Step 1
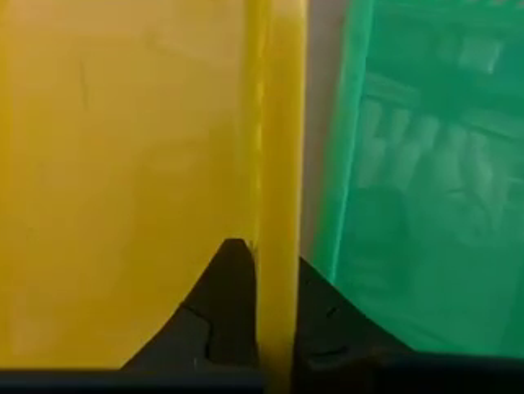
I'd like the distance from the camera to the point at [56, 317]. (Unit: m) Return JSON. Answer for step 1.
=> {"estimate_m": 0.161}
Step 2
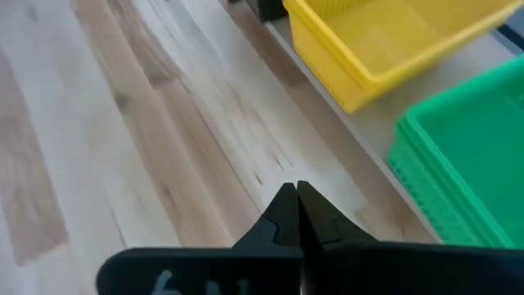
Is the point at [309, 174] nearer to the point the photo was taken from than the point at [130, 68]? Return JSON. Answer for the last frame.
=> {"estimate": true}
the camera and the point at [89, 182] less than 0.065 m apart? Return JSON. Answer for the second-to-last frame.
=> {"estimate": false}
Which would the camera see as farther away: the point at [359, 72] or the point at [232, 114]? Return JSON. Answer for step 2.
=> {"estimate": "point at [232, 114]"}
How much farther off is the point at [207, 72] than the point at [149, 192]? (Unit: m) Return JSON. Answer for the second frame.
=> {"estimate_m": 0.052}
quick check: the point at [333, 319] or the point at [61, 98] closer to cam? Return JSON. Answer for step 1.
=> {"estimate": "point at [333, 319]"}
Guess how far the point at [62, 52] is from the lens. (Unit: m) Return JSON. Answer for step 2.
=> {"estimate_m": 0.331}
